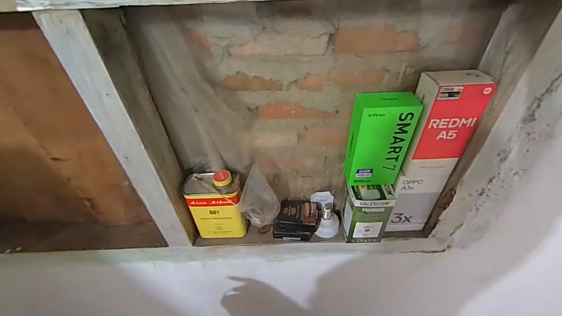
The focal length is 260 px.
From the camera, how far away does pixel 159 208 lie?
0.537 metres

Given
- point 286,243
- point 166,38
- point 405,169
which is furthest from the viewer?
point 286,243

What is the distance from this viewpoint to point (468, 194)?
0.516 metres

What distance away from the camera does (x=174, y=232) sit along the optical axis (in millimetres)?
590

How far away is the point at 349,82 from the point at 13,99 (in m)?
0.612

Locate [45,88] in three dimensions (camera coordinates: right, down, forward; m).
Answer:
(-0.413, -0.122, 0.458)

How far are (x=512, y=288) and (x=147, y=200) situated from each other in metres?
2.083

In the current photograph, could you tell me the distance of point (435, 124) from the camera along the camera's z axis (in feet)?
1.421

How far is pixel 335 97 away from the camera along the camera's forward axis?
0.508 m

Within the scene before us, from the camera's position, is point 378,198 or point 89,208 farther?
point 89,208

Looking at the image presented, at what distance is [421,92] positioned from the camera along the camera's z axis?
0.435m

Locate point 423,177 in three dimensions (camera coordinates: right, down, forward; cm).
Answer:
(28.4, 3.8, 52.0)

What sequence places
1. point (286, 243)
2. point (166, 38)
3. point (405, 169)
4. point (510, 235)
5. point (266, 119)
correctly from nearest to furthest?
point (166, 38) < point (405, 169) < point (266, 119) < point (286, 243) < point (510, 235)

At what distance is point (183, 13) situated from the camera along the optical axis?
394 millimetres

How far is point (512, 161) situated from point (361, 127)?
0.273 meters

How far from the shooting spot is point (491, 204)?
52.6 cm

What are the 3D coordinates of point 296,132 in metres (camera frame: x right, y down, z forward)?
(0.036, -0.057, 0.582)

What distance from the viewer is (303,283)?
0.733 m

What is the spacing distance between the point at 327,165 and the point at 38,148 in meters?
0.624

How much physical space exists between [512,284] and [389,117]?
1865 millimetres

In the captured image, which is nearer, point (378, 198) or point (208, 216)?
point (378, 198)

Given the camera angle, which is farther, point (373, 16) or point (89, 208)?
point (89, 208)

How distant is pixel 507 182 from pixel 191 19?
622 mm
